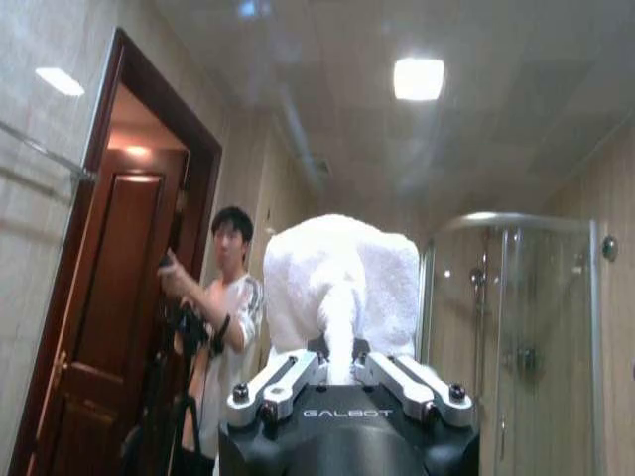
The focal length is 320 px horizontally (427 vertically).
the point at x=376, y=265 distance to camera ... 24.4 centimetres.
distance camera to the point at x=343, y=274 ... 21.6 centimetres.
greater camera distance (the towel at pixel x=342, y=286, the point at x=199, y=334) ... The point at x=199, y=334.
